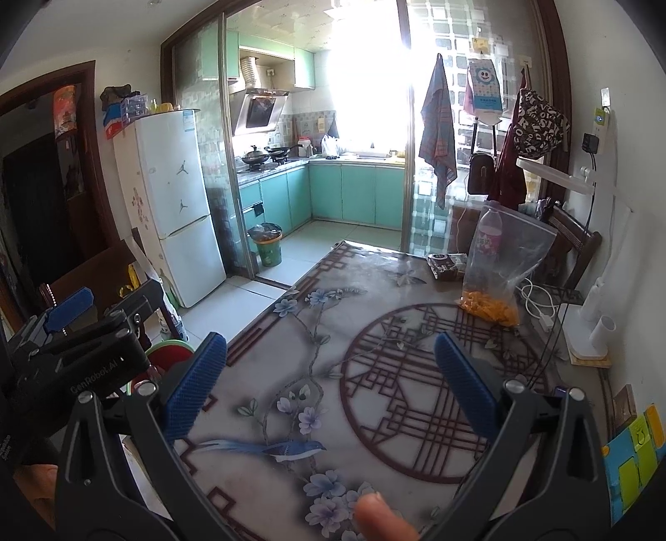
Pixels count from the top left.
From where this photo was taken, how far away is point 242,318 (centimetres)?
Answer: 167 centimetres
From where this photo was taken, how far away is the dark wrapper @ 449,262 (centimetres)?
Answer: 70 centimetres
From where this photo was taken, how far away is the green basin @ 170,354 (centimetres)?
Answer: 60 centimetres
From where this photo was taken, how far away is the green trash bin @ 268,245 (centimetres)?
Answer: 218 centimetres
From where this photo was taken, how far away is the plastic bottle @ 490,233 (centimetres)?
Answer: 53 centimetres
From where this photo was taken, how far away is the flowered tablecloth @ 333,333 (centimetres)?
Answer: 53 centimetres
